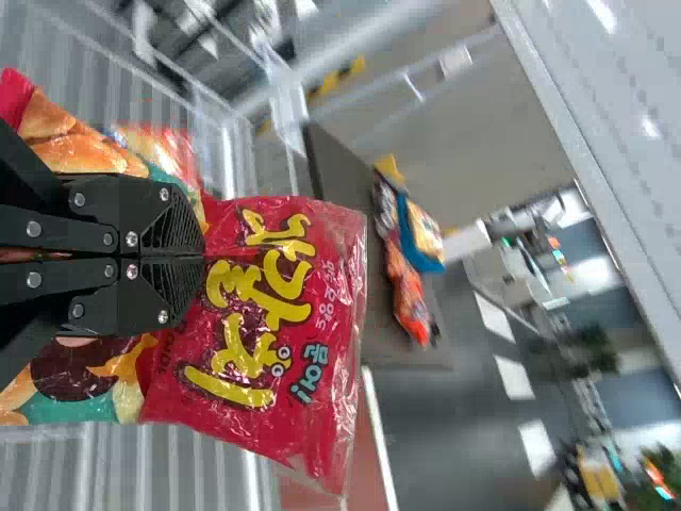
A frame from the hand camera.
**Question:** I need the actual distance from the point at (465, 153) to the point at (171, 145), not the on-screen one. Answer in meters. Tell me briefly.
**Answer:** Straight line: 1.44m.

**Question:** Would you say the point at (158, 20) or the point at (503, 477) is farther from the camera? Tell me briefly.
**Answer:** The point at (503, 477), I'd say.

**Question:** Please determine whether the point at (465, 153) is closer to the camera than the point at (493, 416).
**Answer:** yes

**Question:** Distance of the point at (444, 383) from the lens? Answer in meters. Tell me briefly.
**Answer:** Depth: 3.78m.

